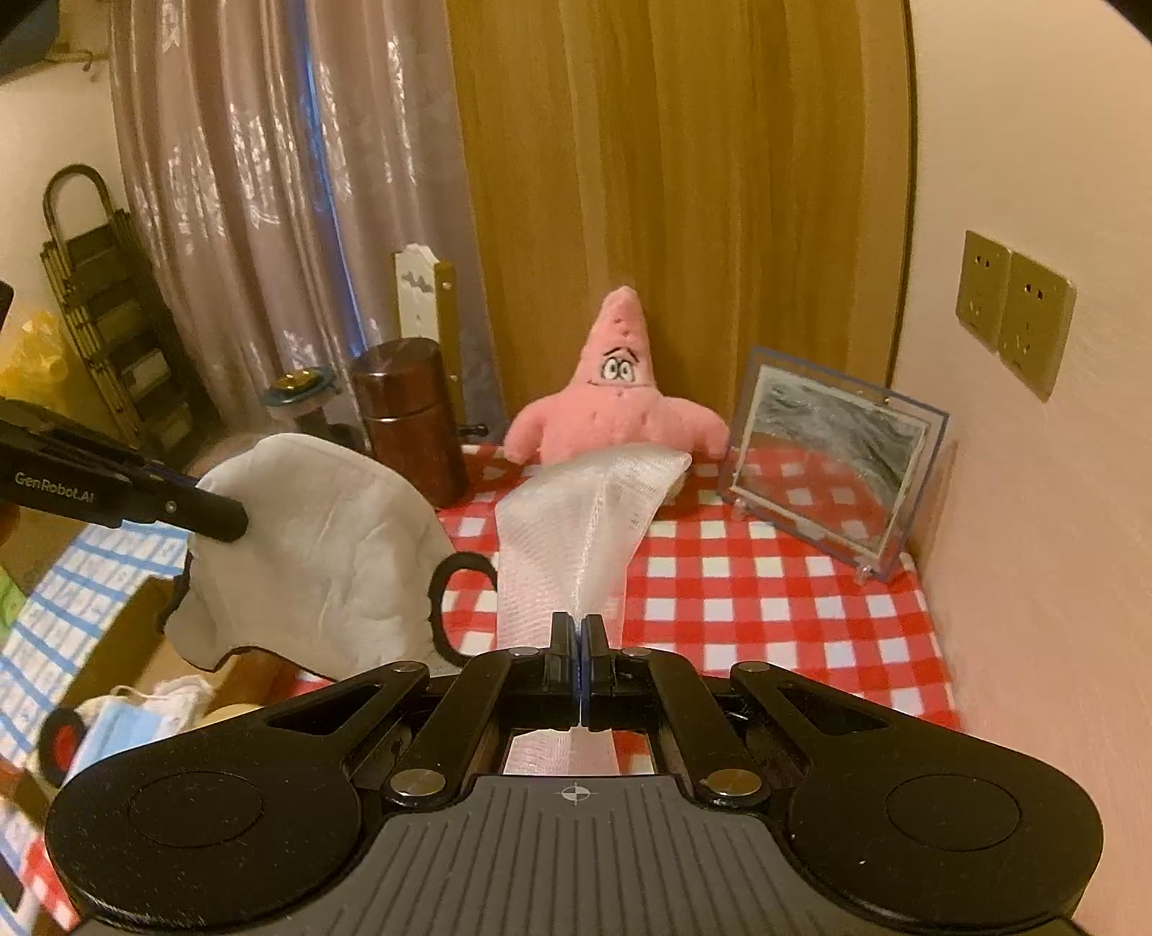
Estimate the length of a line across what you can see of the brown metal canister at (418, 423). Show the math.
Real size ≈ 10.1 cm
Endpoints: (368, 435), (453, 415)
Size in pixels = sqrt((453 - 368)^2 + (435 - 415)^2) = 87 px
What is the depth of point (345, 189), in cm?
130.5
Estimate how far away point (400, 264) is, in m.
1.217
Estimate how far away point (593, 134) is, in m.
0.472
